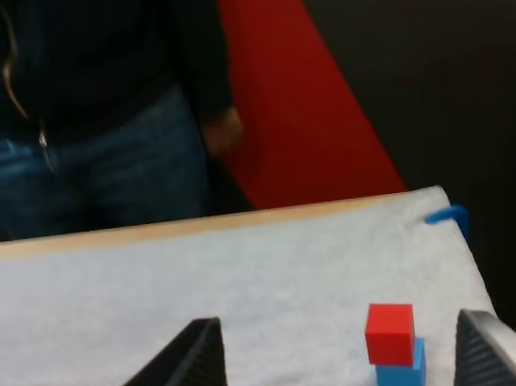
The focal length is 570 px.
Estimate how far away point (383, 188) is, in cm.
114.7
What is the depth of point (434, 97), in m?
1.037
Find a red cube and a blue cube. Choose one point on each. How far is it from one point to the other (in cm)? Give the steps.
Red cube: pixel (391, 331), depth ≈ 48.8 cm
Blue cube: pixel (402, 372), depth ≈ 50.5 cm
Offset across the image ≈ 4.0 cm
Depth offset = 50.5 - 48.8 = 1.7 cm
Distance = √(offset across the image² + depth offset²) = √(4.0² + 1.7²) = 4.3 cm
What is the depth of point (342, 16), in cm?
95.1
